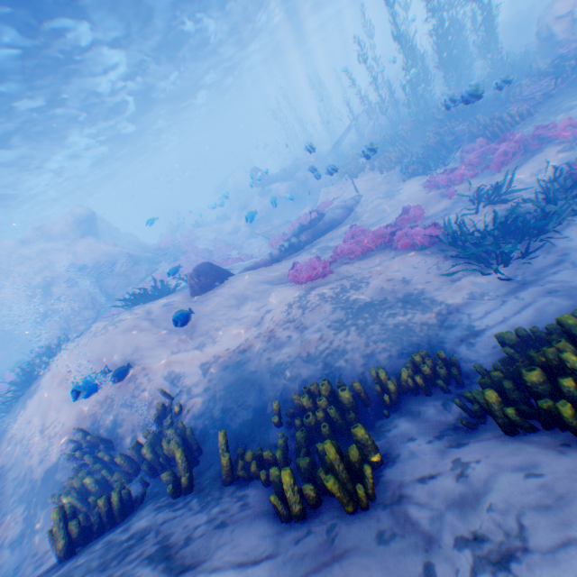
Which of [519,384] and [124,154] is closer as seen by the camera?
[519,384]

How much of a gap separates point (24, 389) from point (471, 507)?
16400 millimetres

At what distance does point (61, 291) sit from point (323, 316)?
21.0m

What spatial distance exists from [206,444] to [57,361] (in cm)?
711

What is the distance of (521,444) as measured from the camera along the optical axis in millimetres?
2697

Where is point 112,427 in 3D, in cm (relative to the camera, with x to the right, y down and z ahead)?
(-435, 344, 712)

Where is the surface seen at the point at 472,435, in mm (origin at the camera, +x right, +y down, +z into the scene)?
(2220, 1775, 3475)

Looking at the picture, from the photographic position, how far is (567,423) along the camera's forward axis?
241cm

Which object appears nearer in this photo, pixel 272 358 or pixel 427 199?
pixel 272 358

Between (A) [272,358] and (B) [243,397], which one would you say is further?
(A) [272,358]

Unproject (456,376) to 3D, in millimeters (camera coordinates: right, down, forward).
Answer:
(2591, 1354, 4445)

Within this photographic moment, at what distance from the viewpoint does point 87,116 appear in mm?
20953

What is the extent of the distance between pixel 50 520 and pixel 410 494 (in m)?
7.59

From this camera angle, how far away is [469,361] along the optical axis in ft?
16.4

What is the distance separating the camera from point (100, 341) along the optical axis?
8.83m

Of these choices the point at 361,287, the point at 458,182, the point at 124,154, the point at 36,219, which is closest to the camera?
the point at 361,287

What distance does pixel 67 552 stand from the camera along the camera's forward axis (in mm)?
3766

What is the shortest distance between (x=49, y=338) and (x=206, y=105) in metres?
37.2

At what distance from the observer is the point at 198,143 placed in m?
73.9

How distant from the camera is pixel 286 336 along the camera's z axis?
734cm

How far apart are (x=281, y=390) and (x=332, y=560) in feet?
12.1

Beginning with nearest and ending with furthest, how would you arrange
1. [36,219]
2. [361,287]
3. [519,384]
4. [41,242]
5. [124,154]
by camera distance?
1. [519,384]
2. [361,287]
3. [41,242]
4. [124,154]
5. [36,219]

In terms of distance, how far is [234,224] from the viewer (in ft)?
91.0
